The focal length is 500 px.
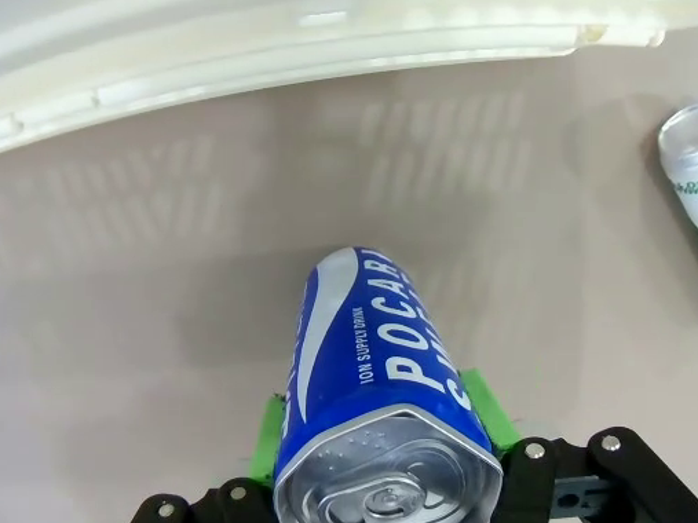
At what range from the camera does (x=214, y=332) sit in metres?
0.242

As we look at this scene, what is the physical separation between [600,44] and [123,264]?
263mm

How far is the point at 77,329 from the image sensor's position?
9.41 inches

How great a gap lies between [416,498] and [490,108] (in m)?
0.177

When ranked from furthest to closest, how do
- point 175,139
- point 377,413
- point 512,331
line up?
1. point 512,331
2. point 175,139
3. point 377,413

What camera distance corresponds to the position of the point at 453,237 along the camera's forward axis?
235mm

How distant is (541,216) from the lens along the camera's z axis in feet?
0.768

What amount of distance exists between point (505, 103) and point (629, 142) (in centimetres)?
7.3

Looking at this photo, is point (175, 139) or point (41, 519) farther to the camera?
point (41, 519)

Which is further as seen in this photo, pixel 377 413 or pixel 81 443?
pixel 81 443

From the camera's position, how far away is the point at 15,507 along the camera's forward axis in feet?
0.897

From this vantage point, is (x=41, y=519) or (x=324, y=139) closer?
(x=324, y=139)

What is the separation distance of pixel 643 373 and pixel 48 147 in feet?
1.171

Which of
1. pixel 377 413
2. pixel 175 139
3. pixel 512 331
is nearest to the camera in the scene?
pixel 377 413

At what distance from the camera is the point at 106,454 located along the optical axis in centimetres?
26.1

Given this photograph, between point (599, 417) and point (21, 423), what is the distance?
36.1 cm

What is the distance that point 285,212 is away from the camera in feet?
0.748

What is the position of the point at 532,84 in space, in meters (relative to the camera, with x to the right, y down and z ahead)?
(0.087, -0.084, 0.215)

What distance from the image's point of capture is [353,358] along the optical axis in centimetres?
12.1

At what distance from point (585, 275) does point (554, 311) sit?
1.02 inches

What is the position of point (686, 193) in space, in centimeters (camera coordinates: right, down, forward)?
(16.8, -3.4, 20.7)

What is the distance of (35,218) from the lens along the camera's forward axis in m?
0.221

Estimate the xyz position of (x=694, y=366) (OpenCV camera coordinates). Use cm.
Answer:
(22.6, 7.0, 26.7)
